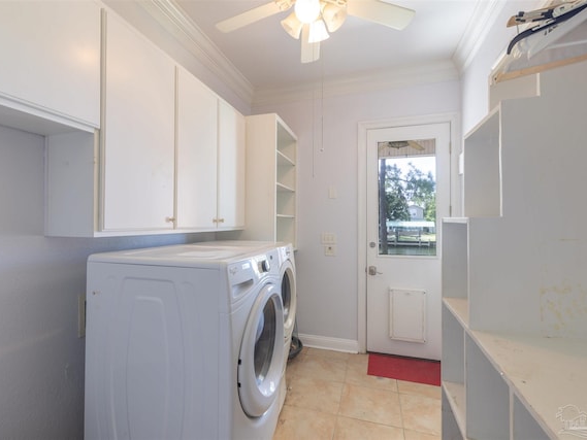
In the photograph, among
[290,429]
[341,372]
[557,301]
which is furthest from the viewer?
[341,372]

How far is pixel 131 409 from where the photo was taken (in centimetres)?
108

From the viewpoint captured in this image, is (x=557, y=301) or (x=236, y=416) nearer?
(x=557, y=301)

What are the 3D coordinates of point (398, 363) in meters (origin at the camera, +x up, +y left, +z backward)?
(-1.27, -0.93, -2.45)

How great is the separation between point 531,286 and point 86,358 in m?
1.62

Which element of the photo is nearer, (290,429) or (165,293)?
(165,293)

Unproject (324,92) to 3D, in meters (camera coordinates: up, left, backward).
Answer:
(1.26, -0.30, -2.70)

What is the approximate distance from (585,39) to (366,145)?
6.43 ft

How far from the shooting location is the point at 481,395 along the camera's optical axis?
855mm

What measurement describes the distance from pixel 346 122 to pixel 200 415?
2.52m

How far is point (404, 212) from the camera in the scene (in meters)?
2.53

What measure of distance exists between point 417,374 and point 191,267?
2.17 meters

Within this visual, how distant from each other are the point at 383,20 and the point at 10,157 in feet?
5.57

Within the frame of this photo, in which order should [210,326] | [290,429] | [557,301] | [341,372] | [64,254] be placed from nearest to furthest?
[557,301] < [210,326] < [64,254] < [290,429] < [341,372]

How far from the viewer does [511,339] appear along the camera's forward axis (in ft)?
2.45

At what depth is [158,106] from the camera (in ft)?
4.24

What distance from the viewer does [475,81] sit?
80.5 inches

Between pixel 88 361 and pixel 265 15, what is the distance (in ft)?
5.88

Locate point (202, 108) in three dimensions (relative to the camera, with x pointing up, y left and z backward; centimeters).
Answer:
(68, 56, -164)

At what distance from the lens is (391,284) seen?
2.56 m

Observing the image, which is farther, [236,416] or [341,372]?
[341,372]

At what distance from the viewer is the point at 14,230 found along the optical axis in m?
1.01

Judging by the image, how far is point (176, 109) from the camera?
1.42 metres
